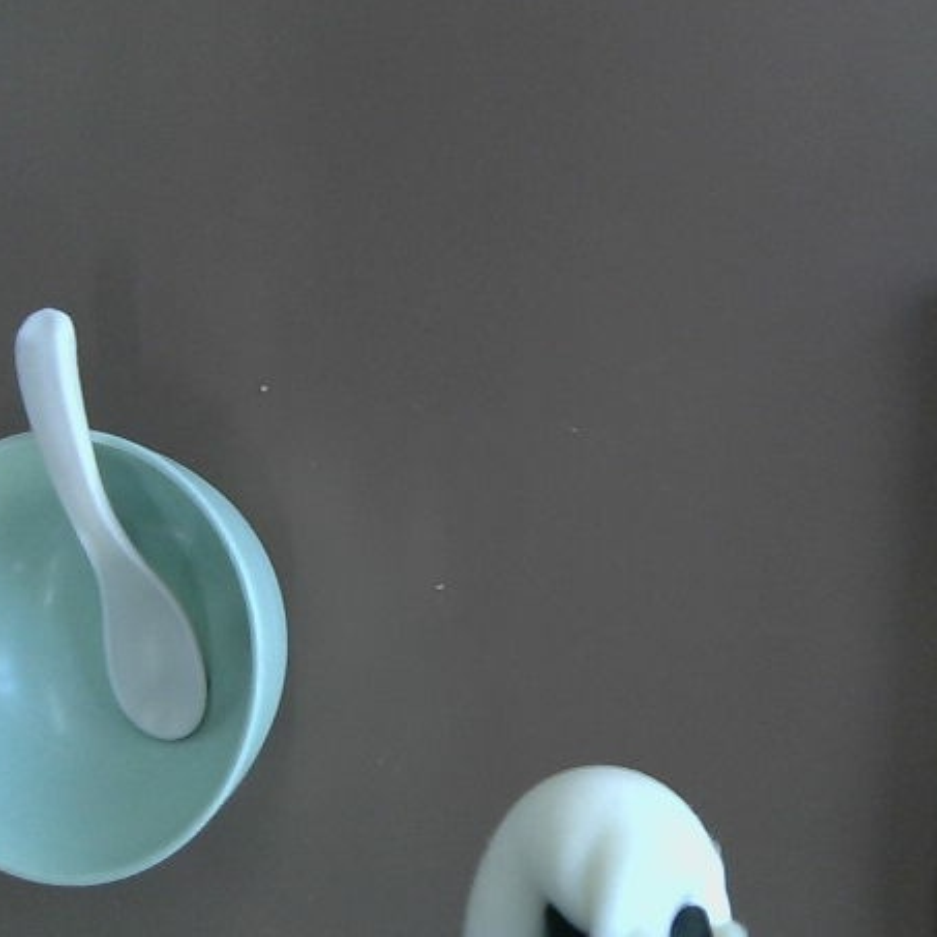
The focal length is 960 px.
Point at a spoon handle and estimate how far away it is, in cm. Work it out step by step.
Location: (46, 338)
Edges: (36, 313), (94, 554)
Apparent span = sqrt((94 - 36)^2 + (554 - 313)^2) = 248 px
Actual span ≈ 7.5 cm
Distance from the camera = focal length * actual span / apparent span = 960 * 7.5 / 248 = 29.0 cm
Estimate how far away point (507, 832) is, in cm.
16.9
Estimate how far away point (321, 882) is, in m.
0.32
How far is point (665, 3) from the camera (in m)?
0.31
